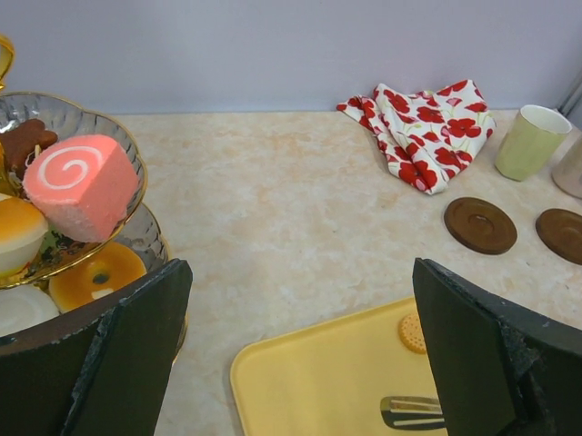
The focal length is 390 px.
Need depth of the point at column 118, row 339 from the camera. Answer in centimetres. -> 9.0
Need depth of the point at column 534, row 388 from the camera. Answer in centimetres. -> 7.3
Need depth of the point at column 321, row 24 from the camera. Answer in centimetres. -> 67.7
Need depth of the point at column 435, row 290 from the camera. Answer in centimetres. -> 12.6
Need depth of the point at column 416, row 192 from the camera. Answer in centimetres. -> 64.0
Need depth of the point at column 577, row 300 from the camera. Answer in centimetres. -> 52.5
